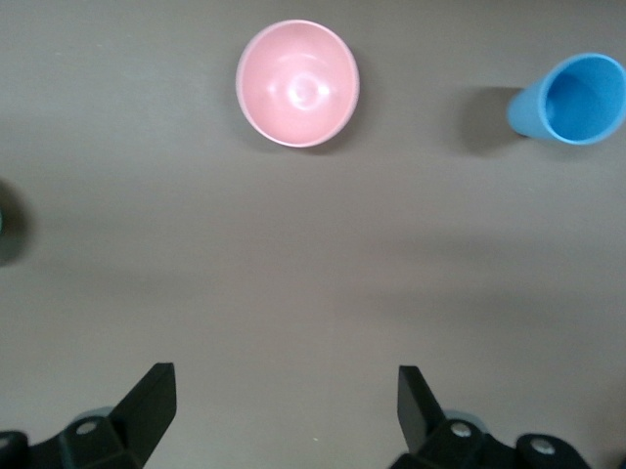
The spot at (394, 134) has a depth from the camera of 47.4 centimeters.
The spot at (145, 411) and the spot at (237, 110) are 42.1 centimeters apart.
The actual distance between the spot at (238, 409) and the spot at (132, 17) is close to 55.9 centimeters.
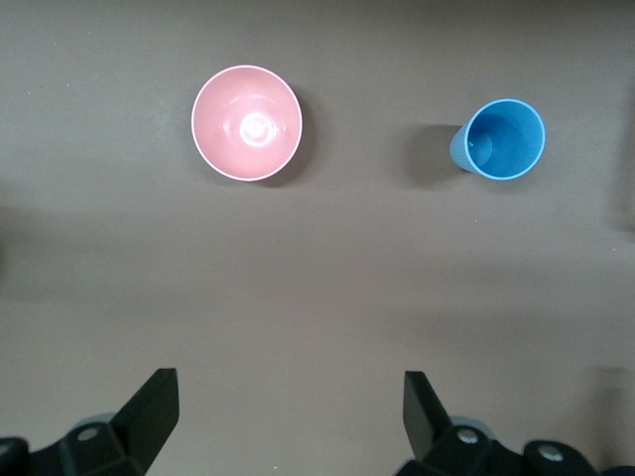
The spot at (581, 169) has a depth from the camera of 48.9 centimeters.
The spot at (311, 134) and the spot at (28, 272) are 45.9 centimeters apart.
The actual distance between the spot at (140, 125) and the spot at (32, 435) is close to 51.7 centimeters.
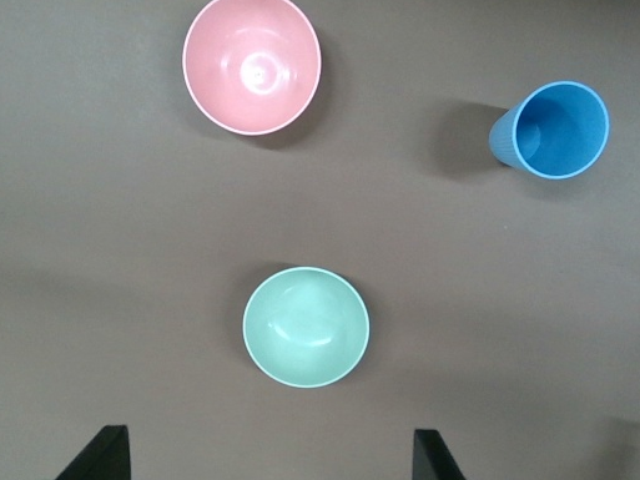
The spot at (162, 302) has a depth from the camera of 56.0 centimeters.
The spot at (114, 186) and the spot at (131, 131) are 6.5 centimeters apart.
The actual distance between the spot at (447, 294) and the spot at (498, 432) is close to 18.3 centimeters.
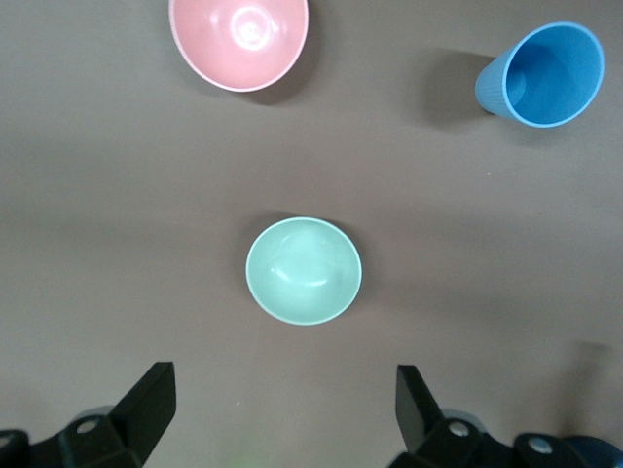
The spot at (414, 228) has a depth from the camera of 46.5 centimeters.
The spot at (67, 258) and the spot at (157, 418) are 46.3 centimeters apart.
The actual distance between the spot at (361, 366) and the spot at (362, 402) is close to 6.2 centimeters.
